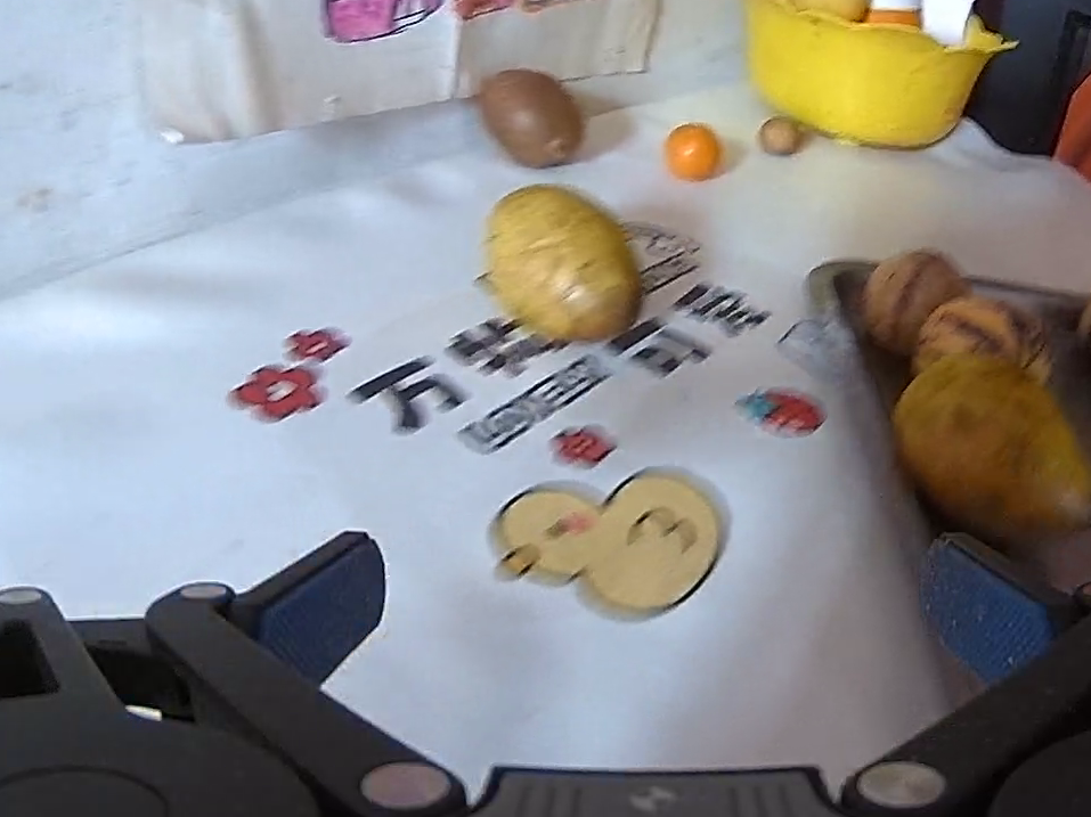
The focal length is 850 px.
### Distance from the tiny brown nut-like fruit at (x=780, y=137) to the kiwi at (x=532, y=116)?
(A) 8.9 centimeters
(B) 18.2 centimeters
(C) 37.2 centimeters
(D) 4.3 centimeters
B

### How much is the width of the loose yellow pear?
(A) 5.8 centimeters
(B) 9.2 centimeters
A

### Figure out whether the yellow bowl or the white printed cloth is nearer the camera.
(A) the yellow bowl
(B) the white printed cloth
B

### Of the kiwi and the loose yellow pear, which lies nearer to the camera?
(A) the kiwi
(B) the loose yellow pear
B

### What's the camera depth reading for the small orange fruit at (x=694, y=150)?
(A) 170.4 centimeters
(B) 90.7 centimeters
(C) 48.3 centimeters
C

### What is the true 3D distance from the small orange fruit at (x=694, y=150) to the white printed cloth at (x=76, y=413)?
(A) 35.5 centimeters
(B) 111.8 centimeters
(C) 76.3 centimeters
(D) 52.0 centimeters
A

